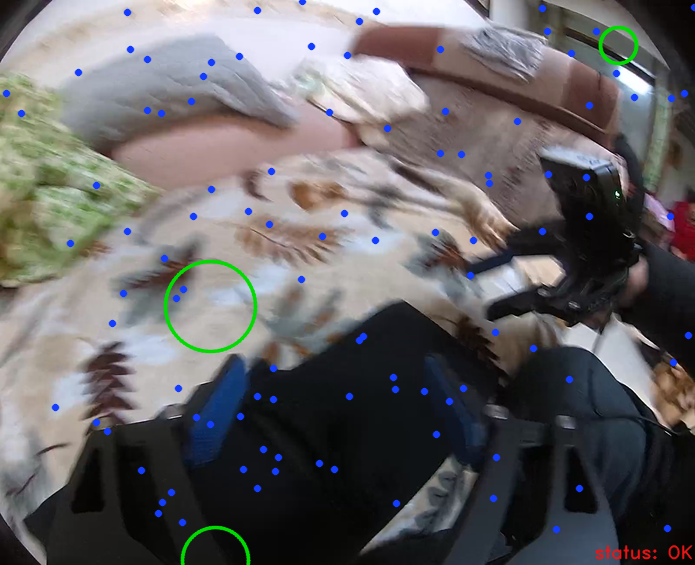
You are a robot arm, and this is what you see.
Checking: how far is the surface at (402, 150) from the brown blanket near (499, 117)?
They're about 29.9 cm apart.
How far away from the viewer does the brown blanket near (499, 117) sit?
It's roughly 49.2 cm from the lens.
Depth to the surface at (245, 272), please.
29.2 cm.
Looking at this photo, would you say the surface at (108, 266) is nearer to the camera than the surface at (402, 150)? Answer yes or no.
Yes.
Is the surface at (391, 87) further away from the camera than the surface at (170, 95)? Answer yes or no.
Yes.
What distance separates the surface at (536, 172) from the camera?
I'd say 43.4 cm.
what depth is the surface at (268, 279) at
Somewhere near 29.0 cm.
